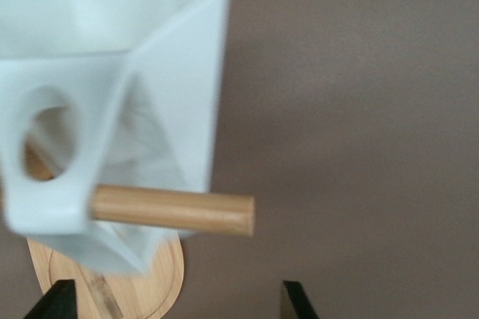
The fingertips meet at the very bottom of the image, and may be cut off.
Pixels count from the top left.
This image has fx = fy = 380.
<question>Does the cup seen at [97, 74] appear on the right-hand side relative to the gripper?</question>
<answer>nope</answer>
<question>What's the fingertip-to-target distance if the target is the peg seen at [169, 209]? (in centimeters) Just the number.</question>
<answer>8.6</answer>
